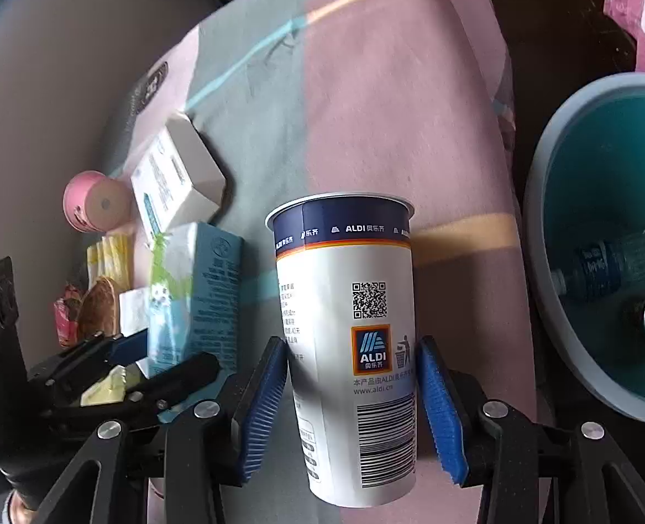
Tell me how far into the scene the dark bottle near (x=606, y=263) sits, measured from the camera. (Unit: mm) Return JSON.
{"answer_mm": 275}
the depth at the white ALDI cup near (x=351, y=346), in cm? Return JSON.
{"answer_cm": 10.2}
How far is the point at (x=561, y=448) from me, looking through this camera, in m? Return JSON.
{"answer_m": 0.059}
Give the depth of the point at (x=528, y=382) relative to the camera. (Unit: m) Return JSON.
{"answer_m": 0.117}
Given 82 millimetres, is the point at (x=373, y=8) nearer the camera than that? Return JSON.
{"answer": false}
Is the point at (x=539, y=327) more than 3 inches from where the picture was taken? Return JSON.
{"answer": true}
